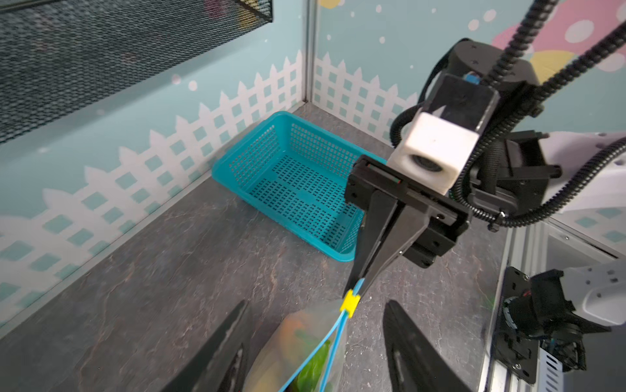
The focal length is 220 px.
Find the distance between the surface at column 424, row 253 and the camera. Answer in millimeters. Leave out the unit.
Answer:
201
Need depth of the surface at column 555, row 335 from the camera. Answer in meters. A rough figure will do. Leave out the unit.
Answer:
0.36
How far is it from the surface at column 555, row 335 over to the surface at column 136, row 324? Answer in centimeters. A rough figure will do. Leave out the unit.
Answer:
72
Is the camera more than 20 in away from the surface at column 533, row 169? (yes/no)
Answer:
No
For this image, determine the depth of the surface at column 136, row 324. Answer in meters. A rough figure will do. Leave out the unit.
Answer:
0.40
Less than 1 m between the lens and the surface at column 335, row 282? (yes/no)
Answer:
Yes
